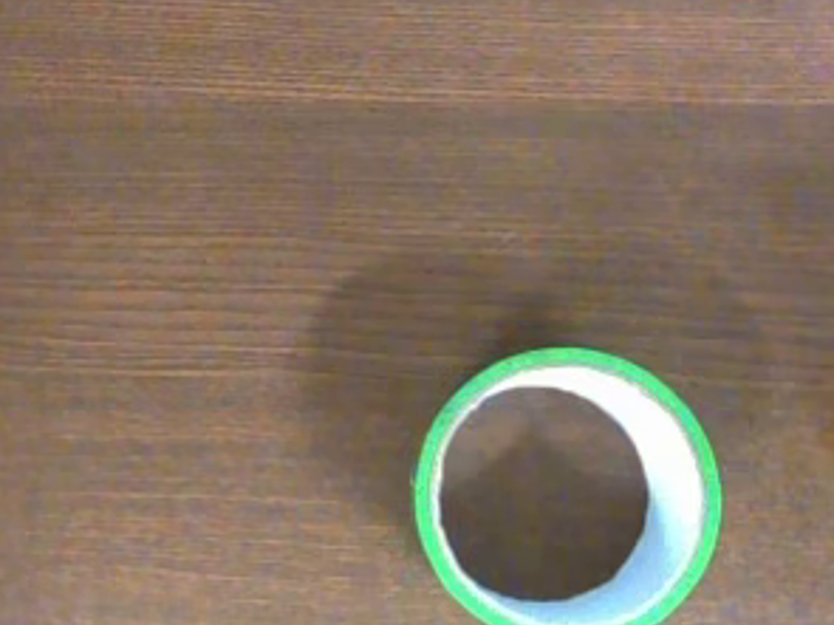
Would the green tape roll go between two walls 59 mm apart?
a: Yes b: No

b

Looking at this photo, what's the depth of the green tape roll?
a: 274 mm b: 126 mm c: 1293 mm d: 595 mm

a

